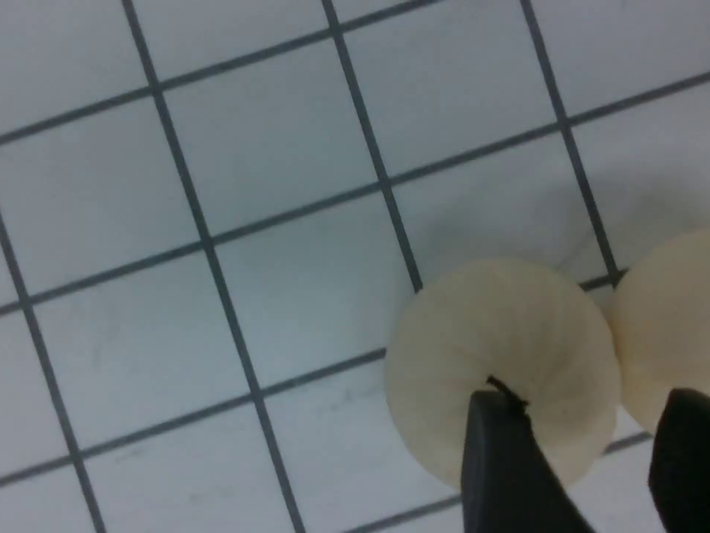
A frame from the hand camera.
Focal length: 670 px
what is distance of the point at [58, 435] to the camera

Approx. 0.159 m.

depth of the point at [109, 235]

Approx. 0.161 m.

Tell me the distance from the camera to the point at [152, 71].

Approx. 0.163 m.

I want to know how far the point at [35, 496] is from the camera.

Approx. 0.158 m.

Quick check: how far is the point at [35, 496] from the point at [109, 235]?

Approx. 0.065 m.

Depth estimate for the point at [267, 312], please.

Approx. 0.163 m.

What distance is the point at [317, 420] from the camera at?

Approx. 0.163 m.

